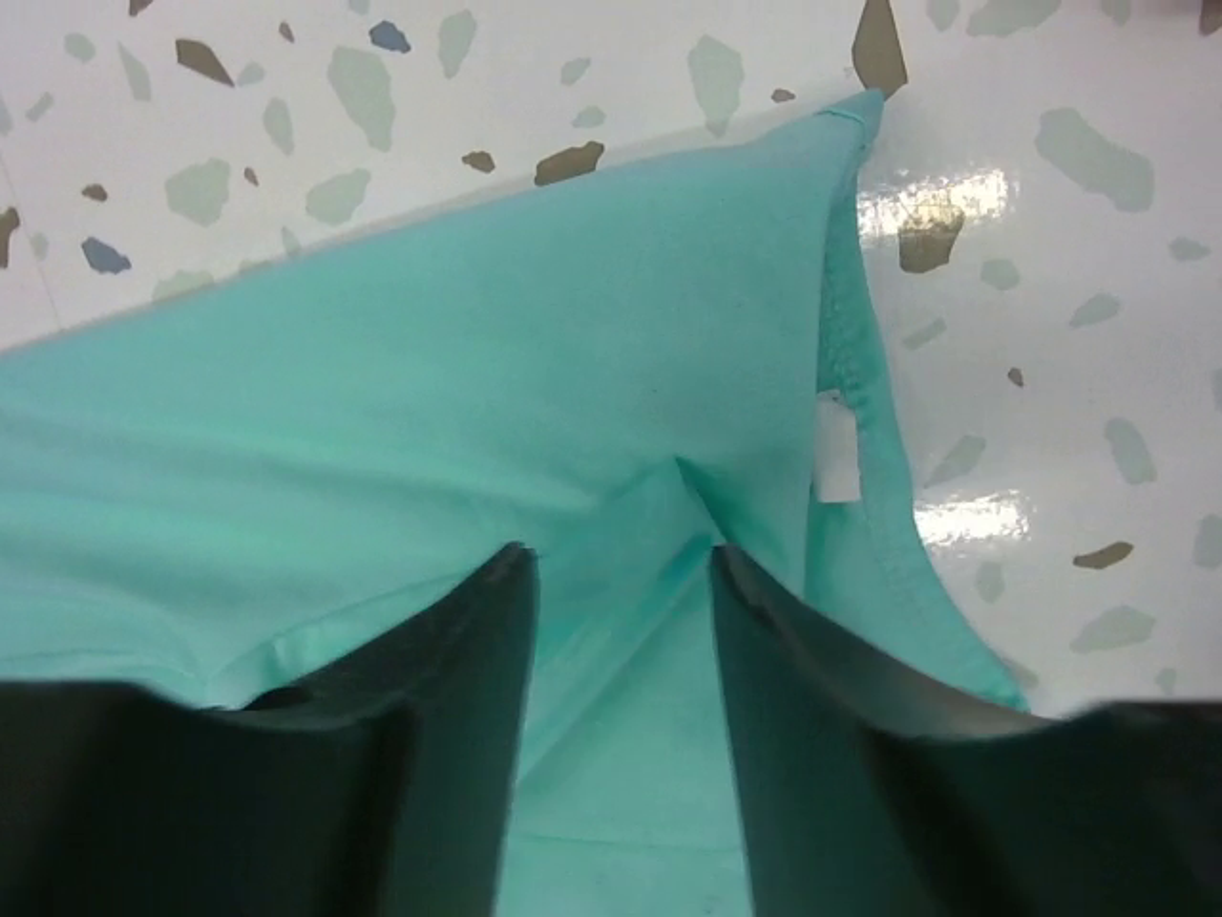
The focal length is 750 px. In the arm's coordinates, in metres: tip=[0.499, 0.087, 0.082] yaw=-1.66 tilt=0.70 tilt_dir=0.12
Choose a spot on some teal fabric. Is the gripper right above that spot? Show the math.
Teal fabric: at (579, 371)
Where the gripper would land: (659, 495)
Error right in the picture ≈ -0.022 m
Error up in the picture ≈ 0.033 m
Picture right, in the arm's axes = (cos(yaw), sin(yaw)) = (cos(-1.66), sin(-1.66)) = (-0.089, -0.996)
Picture up, in the arm's axes = (-sin(yaw), cos(yaw)) = (0.996, -0.089)
Move = error right × picture right + error up × picture up = -0.022 × (-0.089, -0.996) + 0.033 × (0.996, -0.089) = (0.035, 0.019) m
Target = tip + move = (0.499, 0.087) + (0.035, 0.019) = (0.534, 0.106) m
Length of the move = √(0.035² + 0.019²) = 0.040 m
Lined up (within 0.02 m)? 0.040 ≥ 0.02, so no
